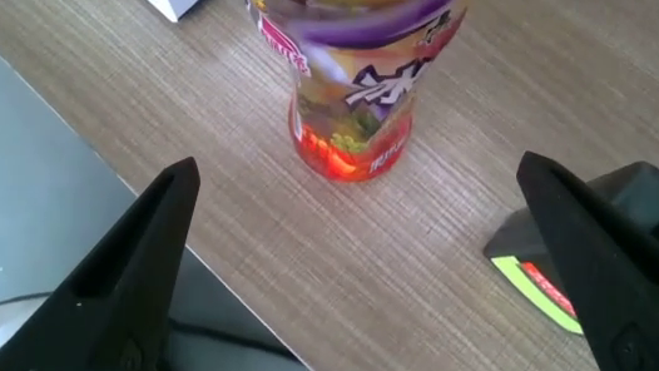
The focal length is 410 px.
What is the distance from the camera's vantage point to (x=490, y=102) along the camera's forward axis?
24.5cm

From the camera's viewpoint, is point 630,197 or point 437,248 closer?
point 630,197

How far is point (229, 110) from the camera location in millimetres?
248

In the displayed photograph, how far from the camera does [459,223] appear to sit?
0.761ft

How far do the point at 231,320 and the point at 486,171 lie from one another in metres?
0.88

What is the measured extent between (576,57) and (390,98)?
0.18 m

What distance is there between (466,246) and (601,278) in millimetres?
148

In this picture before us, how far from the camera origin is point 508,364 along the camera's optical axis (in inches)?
8.51

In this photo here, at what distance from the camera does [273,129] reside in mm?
245

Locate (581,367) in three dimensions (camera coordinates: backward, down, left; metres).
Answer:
(-0.217, 0.098, -0.135)

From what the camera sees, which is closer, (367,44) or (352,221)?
(367,44)

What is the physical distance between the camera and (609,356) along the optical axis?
83 millimetres

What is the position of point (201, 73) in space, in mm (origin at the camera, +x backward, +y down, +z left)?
(-253, -69, 80)

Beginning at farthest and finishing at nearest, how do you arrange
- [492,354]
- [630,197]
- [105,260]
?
1. [492,354]
2. [630,197]
3. [105,260]

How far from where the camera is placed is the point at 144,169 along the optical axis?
24.1 cm

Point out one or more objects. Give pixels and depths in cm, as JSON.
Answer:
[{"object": "bottle", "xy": [356, 78], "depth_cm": 11.4}, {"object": "black box", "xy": [639, 203], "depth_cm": 12.1}]

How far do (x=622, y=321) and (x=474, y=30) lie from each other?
216mm

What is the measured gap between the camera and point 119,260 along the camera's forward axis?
0.280 ft
